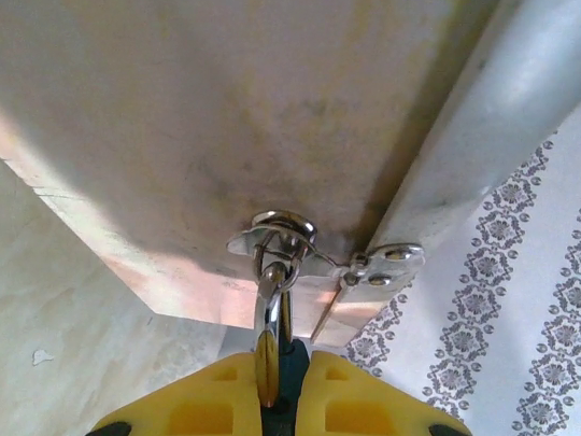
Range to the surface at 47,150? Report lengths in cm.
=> 6.3 cm
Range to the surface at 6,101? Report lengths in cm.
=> 5.4 cm
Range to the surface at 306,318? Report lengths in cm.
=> 12.0 cm
